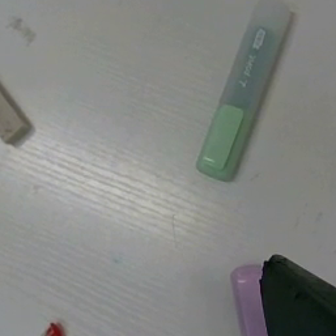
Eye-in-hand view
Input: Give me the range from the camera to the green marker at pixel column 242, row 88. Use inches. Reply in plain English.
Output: The green marker at pixel column 242, row 88 sits 12.7 in from the camera.
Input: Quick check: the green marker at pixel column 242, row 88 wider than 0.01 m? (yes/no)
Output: yes
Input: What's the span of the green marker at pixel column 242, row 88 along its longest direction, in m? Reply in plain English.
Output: In the real world, the longest dimension of the green marker at pixel column 242, row 88 is about 0.121 m.
